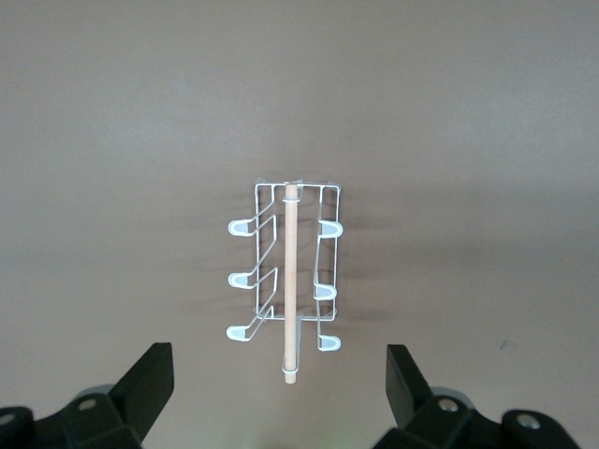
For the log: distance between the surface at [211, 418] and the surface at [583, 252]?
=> Approximately 71.3 cm.
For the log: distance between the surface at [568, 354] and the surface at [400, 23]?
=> Approximately 61.7 cm.
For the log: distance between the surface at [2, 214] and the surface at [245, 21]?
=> Approximately 51.7 cm.
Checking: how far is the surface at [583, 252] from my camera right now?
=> Approximately 58.8 cm.
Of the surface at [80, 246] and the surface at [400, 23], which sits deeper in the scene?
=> The surface at [80, 246].
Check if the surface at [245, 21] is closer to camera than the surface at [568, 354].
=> Yes.
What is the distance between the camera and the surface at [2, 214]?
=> Approximately 61.0 cm.
